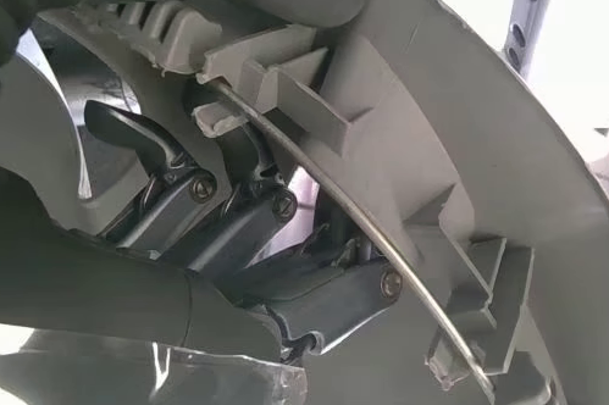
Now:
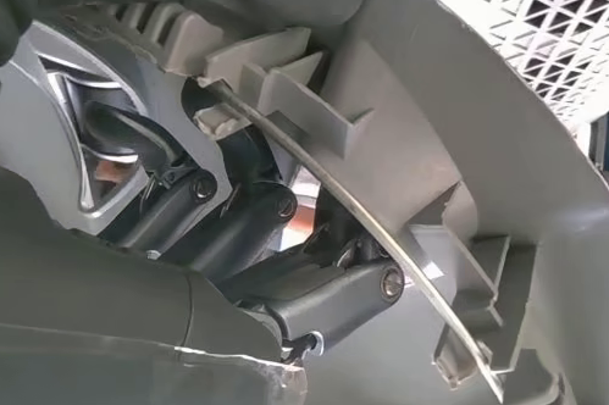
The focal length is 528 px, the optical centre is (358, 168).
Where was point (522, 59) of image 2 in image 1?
out of view
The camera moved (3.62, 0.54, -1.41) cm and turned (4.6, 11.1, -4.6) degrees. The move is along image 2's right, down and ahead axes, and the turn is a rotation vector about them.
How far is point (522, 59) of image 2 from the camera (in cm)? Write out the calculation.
Same point in image 1: out of view, so can't triangulate
Depth by eye ≈ 16.9 cm
